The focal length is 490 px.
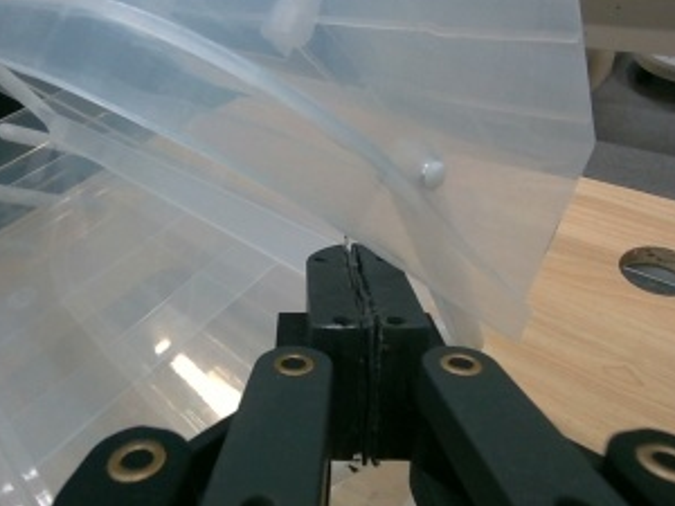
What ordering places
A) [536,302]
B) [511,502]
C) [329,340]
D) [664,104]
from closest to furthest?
[511,502] → [329,340] → [536,302] → [664,104]

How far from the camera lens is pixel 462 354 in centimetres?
7.6

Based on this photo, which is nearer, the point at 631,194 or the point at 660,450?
the point at 660,450

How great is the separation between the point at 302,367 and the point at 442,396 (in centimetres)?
2.0

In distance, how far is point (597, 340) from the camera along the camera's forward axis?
31.8cm

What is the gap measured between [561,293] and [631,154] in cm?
130.7

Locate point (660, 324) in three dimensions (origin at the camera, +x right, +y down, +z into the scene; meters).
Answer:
(0.205, 0.046, 0.322)

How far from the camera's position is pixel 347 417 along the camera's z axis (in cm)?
8.3

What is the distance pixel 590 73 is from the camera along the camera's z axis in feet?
5.36

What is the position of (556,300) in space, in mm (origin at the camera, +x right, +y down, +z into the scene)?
(151, 33, 347)

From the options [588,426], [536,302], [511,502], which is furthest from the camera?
[536,302]

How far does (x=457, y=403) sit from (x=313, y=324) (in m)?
0.03

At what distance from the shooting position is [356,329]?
0.265 ft

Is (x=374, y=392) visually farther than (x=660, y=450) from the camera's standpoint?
Yes

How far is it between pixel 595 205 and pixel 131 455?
434 millimetres

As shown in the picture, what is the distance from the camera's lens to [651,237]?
37.9 centimetres

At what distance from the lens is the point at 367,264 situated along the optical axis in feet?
0.36

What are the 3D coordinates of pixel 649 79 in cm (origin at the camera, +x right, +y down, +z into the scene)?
(104.7, -58.5, 170.6)

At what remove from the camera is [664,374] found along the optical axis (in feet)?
0.97

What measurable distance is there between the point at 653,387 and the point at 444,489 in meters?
0.28

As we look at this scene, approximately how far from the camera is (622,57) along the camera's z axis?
1.85 m
